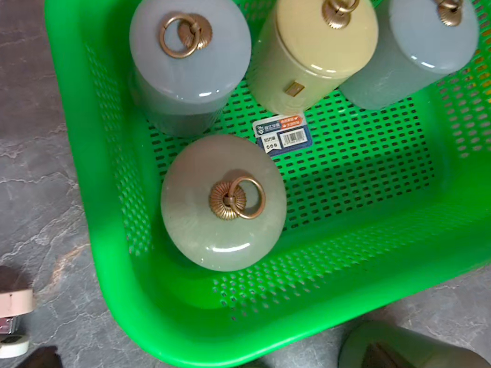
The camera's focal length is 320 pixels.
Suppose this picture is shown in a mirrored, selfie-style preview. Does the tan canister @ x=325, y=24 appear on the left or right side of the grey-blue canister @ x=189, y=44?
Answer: left
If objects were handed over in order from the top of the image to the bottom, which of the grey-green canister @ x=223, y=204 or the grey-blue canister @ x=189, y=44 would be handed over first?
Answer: the grey-blue canister
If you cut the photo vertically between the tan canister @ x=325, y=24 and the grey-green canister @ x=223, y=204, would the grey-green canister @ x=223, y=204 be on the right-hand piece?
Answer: no
